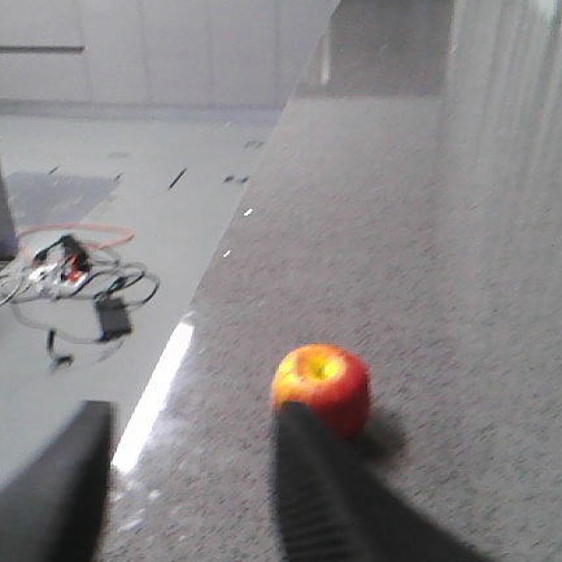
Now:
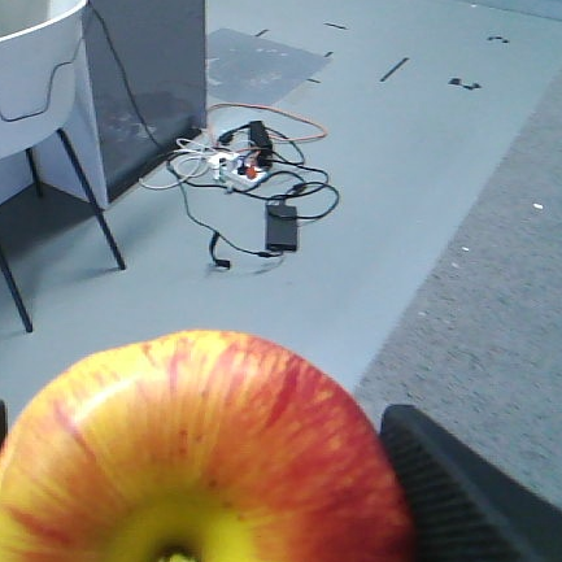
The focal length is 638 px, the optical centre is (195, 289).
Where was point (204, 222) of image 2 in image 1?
[37, 326]
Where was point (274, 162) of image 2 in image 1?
[91, 266]
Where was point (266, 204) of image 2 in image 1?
[93, 301]
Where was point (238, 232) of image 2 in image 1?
[73, 330]
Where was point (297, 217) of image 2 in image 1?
[125, 305]
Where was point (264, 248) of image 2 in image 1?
[101, 337]
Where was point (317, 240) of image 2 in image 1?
[148, 320]
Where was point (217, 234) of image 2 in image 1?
[52, 333]
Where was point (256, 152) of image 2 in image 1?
[72, 259]
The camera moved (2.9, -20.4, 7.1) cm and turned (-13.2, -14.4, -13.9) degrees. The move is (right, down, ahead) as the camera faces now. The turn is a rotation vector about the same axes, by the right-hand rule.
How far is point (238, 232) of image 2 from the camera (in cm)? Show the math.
Match in image 1: (73, 330)
Lens distortion: small
Corrected for the turn = (73, 330) rotated by (13.2, 14.4, 13.9) degrees = (245, 172)
Disparity in y = 172 − 232 = -60 px
Pixels from centre = 172 − 289 = -117 px
Depth = (focal length × move down − pixels from centre × move ahead) ÷ disparity = (638 × (-20.4) − (-117) × 7.1) ÷ (-60) = (-13015.2 − (-830.7)) ÷ (-60) = -12184.5 ÷ (-60) = 203.1 cm
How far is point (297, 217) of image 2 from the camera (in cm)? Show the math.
Match in image 1: (125, 305)
Lens distortion: small
Corrected for the turn = (125, 305) rotated by (13.2, 14.4, 13.9) degrees = (302, 159)
Disparity in y = 159 − 217 = -58 px
Pixels from centre = 159 − 289 = -130 px
Depth = (focal length × move down − pixels from centre × move ahead) ÷ disparity = (638 × (-20.4) − (-130) × 7.1) ÷ (-58) = (-13015.2 − (-923)) ÷ (-58) = -12092.2 ÷ (-58) = 208.5 cm
